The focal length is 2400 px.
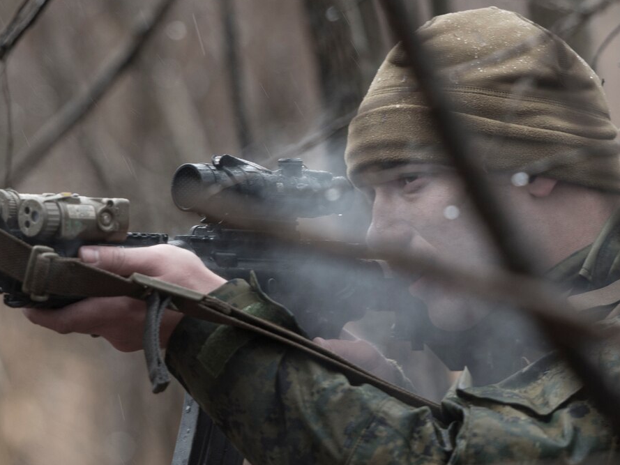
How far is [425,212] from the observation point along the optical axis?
13.0 feet

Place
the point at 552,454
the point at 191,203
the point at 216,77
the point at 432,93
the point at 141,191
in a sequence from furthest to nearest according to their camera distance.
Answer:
the point at 216,77, the point at 141,191, the point at 552,454, the point at 191,203, the point at 432,93

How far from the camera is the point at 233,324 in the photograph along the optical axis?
3648mm

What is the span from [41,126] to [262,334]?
29.1 ft

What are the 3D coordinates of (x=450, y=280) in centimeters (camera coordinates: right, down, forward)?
(7, 3, 128)

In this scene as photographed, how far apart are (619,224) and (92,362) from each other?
1120 cm

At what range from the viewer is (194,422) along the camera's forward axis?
13.6 feet

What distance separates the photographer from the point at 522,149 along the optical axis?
4.04 meters

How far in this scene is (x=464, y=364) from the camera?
447 centimetres

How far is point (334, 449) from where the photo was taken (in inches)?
135

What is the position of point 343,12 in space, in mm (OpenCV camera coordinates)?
(83, -545, 5946)

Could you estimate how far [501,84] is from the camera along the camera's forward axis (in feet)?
13.3

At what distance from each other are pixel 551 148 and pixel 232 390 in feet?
2.56

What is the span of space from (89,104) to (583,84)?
2393 millimetres

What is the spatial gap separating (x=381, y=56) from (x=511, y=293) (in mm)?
5156

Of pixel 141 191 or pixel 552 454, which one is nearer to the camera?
pixel 552 454

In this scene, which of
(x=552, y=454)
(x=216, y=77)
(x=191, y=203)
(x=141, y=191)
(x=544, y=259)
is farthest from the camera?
(x=216, y=77)

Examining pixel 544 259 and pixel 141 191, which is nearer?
pixel 544 259

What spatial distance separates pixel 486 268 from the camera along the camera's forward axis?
393 centimetres

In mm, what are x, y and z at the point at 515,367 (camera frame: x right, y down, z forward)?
(364, 238, 4246)

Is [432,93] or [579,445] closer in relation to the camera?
[432,93]

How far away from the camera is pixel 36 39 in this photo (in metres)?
11.7

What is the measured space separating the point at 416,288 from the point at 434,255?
0.99ft
